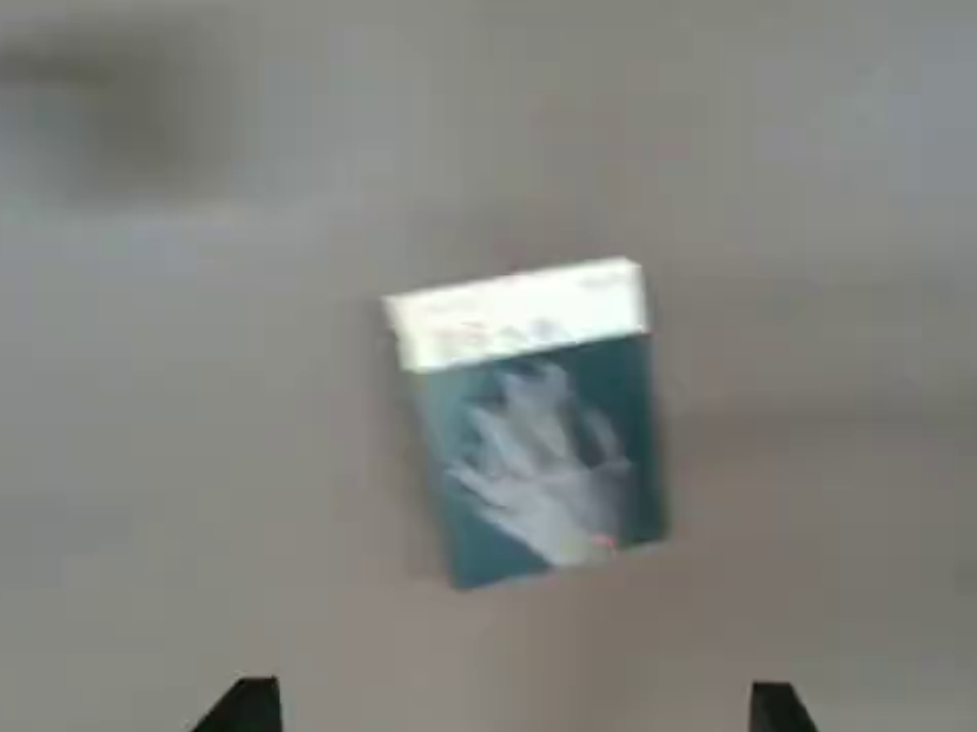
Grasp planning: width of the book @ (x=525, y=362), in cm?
16.2 centimetres or so.
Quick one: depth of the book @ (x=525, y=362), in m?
0.544 metres, roughly.
